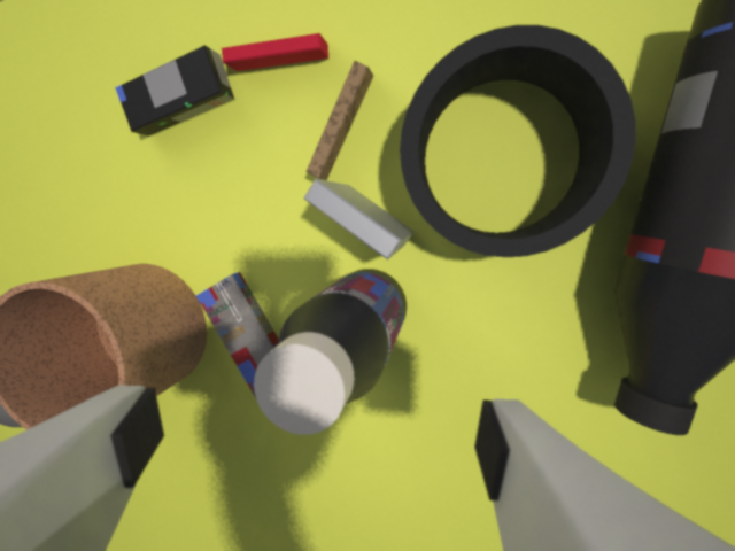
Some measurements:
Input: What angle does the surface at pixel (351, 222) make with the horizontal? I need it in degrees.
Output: 1°.
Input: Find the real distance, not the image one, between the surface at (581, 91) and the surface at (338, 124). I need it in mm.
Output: 112 mm.
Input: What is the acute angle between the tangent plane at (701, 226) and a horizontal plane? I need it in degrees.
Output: 34°.
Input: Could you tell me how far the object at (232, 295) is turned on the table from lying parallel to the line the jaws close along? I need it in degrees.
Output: 58°.
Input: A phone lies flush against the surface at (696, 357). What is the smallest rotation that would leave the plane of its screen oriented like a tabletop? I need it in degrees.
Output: 24°.
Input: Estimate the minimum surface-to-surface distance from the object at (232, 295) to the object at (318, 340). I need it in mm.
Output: 38 mm.
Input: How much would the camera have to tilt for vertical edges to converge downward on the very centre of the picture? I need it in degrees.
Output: 15°.
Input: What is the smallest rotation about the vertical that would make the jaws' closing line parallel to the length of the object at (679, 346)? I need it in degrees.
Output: 82°.
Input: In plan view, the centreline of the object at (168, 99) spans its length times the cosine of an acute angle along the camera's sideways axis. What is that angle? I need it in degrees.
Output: 18°.
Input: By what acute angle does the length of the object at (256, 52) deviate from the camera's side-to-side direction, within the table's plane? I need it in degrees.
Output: 4°.
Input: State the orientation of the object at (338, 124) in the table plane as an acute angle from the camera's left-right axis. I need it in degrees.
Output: 64°.
